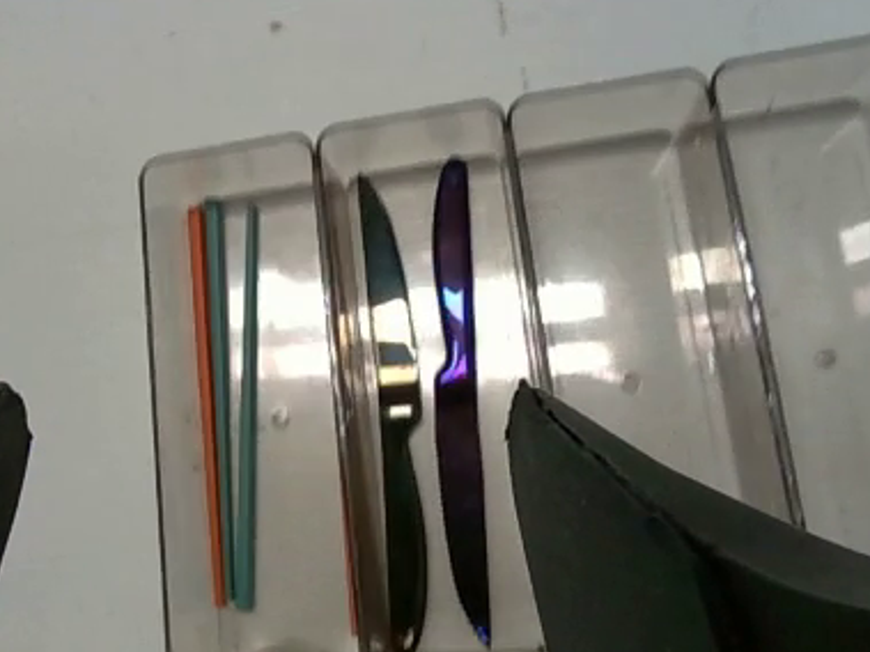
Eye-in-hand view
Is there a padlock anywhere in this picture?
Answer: No, there is no padlock in view.
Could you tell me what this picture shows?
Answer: It shows clear plastic bins side by side on a pale surface, one holding orange and teal sticks and another holding two shiny knives, with dark gripper fingers at the edges.
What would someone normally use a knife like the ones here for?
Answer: It is normally used for cutting or spreading food.
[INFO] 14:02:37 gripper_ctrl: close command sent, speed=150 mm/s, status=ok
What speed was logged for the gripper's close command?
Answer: 150 mm/s
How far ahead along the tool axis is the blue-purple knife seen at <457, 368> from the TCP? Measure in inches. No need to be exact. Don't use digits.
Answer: six inches
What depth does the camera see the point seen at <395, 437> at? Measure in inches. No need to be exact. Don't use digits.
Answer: sixteen inches
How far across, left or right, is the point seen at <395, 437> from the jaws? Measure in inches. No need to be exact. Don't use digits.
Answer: two inches right
